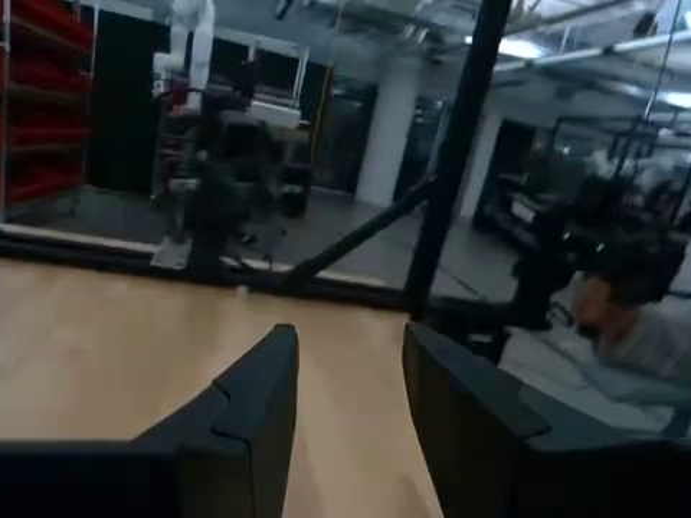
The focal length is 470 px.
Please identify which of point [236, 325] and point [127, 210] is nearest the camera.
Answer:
point [236, 325]
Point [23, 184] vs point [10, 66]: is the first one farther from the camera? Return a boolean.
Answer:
true
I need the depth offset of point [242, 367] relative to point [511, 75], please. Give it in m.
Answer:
-4.54 m
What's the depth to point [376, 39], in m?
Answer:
4.89 m
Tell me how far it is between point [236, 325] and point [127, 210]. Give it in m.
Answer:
3.74 m
